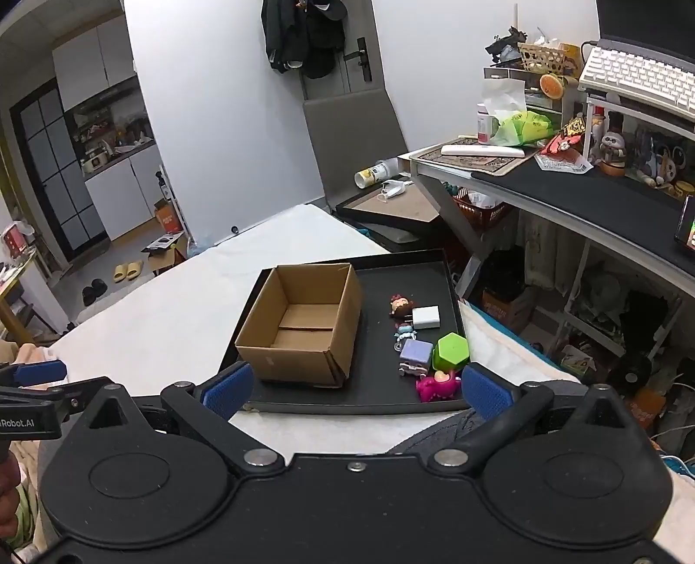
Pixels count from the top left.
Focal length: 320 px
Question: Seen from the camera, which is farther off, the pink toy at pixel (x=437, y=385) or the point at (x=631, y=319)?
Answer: the point at (x=631, y=319)

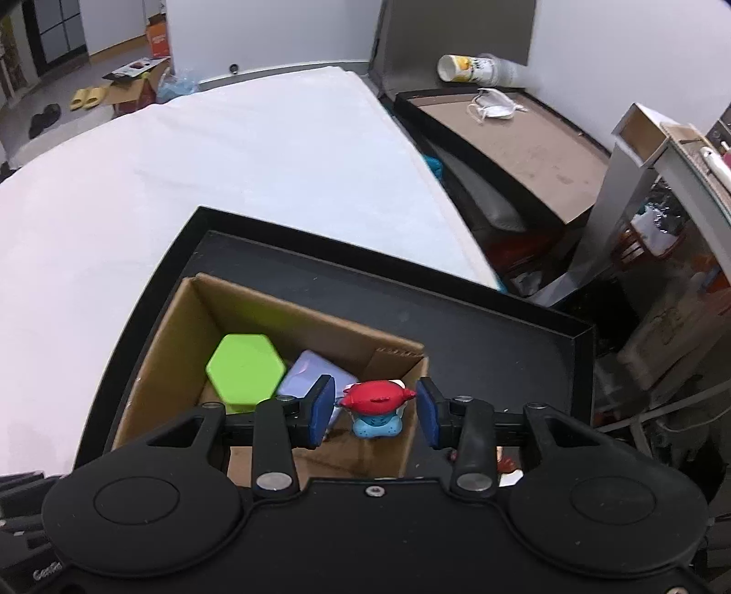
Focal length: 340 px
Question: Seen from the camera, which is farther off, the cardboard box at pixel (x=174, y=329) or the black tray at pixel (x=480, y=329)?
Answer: the black tray

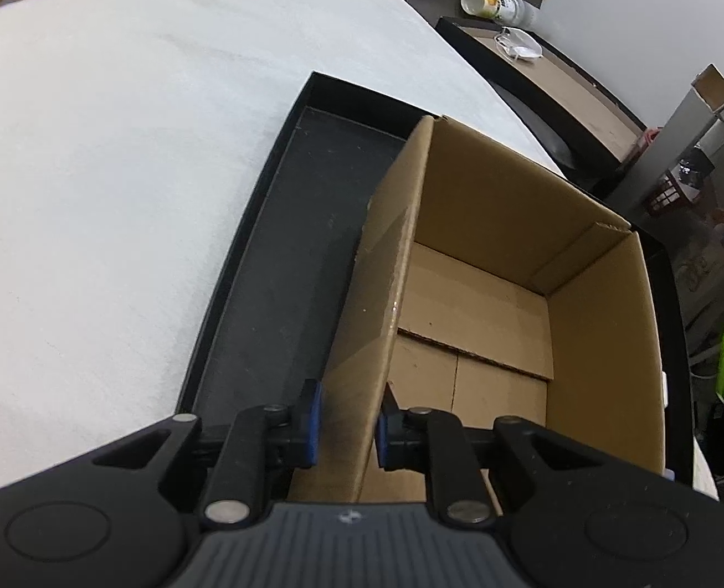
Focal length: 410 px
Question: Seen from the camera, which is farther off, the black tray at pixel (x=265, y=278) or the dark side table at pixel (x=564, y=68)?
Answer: the dark side table

